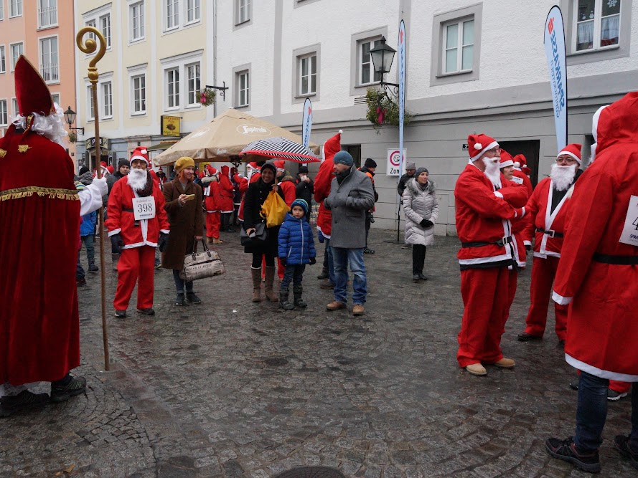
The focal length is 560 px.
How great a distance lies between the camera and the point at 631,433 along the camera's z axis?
3262mm

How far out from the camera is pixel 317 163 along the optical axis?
795 inches

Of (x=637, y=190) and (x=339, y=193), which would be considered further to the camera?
(x=339, y=193)

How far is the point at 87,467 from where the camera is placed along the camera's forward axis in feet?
10.6

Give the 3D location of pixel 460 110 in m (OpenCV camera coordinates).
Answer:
(3.71, -3.39, 14.66)

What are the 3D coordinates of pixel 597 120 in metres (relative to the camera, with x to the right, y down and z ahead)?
(1.65, -0.70, 3.30)

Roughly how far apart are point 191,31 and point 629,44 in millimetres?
18629

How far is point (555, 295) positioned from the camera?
10.5 feet

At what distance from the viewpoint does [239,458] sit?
3.36 m

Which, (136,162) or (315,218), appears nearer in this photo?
(136,162)

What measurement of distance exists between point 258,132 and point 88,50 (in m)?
9.16

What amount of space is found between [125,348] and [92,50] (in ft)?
9.13

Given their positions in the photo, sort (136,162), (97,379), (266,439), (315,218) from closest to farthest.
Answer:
(266,439) < (97,379) < (136,162) < (315,218)

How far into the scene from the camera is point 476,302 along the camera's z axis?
4727 mm

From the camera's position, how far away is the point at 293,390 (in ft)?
14.4

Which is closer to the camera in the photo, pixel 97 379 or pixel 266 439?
pixel 266 439

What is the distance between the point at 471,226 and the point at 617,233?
172 centimetres

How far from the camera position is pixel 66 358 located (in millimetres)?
4094

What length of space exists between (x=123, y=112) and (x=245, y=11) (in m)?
10.4

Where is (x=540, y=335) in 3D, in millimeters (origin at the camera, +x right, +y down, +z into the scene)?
(2270, 995, 5731)

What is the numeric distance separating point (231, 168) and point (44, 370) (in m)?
13.5

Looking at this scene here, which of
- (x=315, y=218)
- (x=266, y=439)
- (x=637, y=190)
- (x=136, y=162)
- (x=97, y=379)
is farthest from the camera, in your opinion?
(x=315, y=218)

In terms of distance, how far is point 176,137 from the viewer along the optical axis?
25.2 metres
